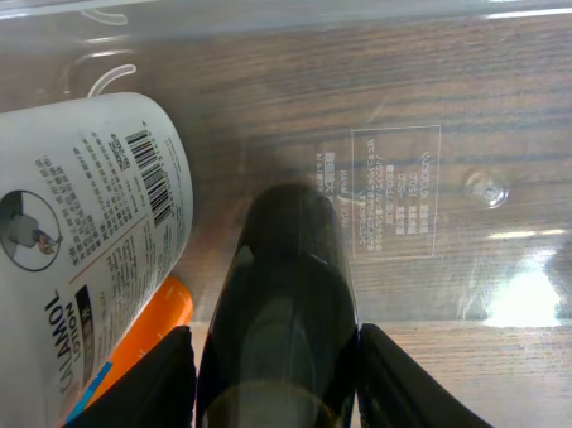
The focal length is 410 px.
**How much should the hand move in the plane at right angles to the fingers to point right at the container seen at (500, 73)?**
7.2 centimeters right / 5.2 centimeters up

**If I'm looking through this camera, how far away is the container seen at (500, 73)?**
about 13.0 centimeters

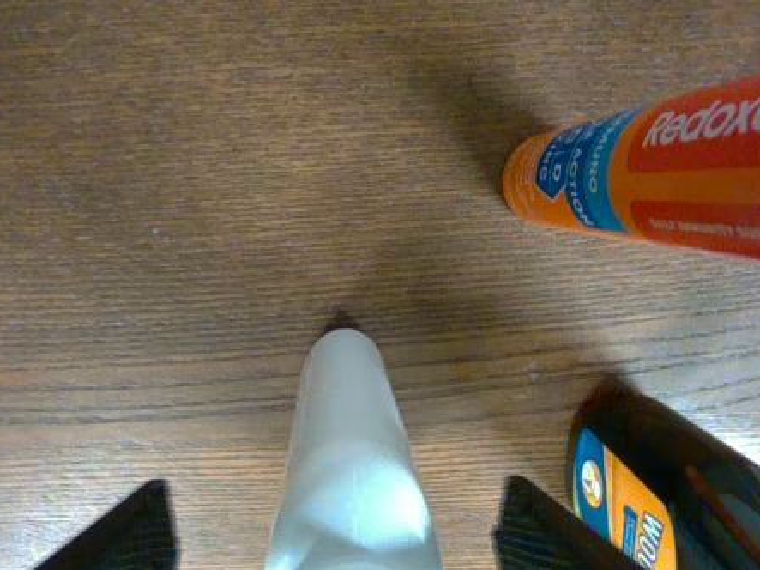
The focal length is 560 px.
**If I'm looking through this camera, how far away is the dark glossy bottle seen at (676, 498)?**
about 13.1 centimeters

